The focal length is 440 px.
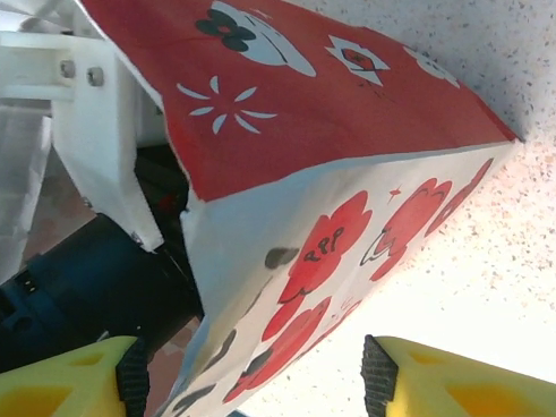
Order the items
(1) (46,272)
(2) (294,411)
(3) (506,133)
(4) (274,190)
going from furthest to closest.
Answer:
(2) (294,411), (3) (506,133), (1) (46,272), (4) (274,190)

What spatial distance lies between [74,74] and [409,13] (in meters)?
0.239

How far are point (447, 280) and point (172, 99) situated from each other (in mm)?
270

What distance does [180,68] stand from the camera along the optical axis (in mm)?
104

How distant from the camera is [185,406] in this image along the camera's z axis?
12.6cm

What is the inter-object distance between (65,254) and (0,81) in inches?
2.36

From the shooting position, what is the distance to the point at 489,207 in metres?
0.290

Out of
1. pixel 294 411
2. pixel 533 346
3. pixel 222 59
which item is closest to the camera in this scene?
pixel 222 59

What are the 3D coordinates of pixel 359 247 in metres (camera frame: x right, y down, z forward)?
(0.028, 0.014, 0.159)

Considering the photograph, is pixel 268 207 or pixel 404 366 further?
pixel 268 207

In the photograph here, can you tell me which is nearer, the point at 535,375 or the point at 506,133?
the point at 506,133

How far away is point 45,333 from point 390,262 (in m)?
0.162

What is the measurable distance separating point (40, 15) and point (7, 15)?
1.0cm

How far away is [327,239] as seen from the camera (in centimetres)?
13.1

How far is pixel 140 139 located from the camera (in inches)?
5.14

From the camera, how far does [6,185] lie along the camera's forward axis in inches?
7.70

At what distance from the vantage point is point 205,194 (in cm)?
8.4

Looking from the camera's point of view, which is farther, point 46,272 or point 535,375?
point 535,375

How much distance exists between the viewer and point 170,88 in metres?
0.096

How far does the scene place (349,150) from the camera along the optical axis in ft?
0.400

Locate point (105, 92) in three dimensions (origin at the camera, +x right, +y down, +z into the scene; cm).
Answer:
(-5.0, -3.4, 12.5)

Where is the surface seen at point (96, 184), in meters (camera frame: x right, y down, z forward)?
(-0.064, -0.009, 0.151)

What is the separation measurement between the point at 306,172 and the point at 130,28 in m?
0.055
